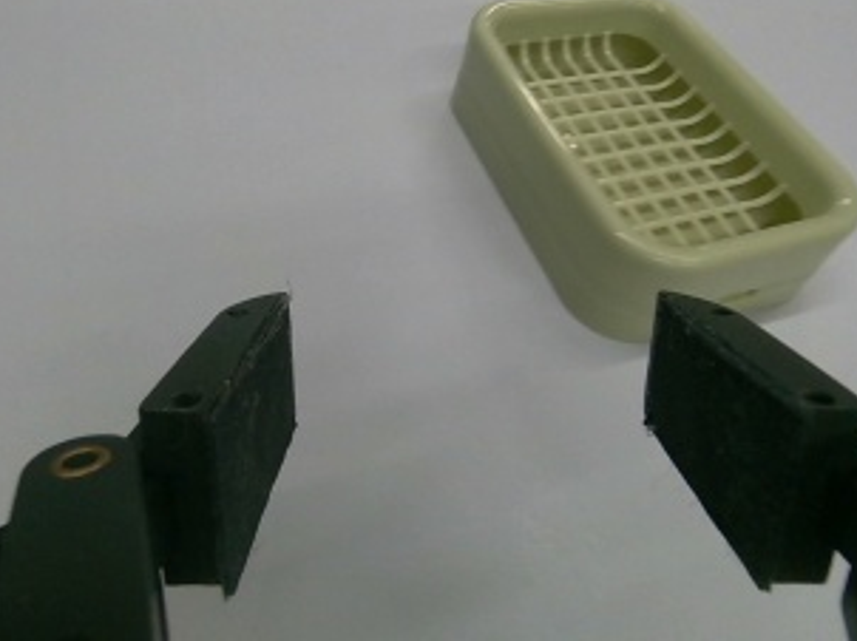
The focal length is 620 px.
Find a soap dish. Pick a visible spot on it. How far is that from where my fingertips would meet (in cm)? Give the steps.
Where the fingertips would meet: pixel (461, 341), depth ≈ 11.4 cm
Soap dish: pixel (659, 160), depth ≈ 19.9 cm
Forward = object depth − fingertip depth = 19.9 − 11.4 = 8.5 cm
Right of the fingertips ≈ 7.2 cm
Down from the fingertips ≈ -5.3 cm
Straight-line distance = √(forward² + right² + down²) = √(8.5² + 7.2² + (-5.3)²) = 12.3 cm
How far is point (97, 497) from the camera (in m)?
0.060
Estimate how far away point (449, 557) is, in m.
0.136
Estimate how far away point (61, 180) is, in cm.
18.7
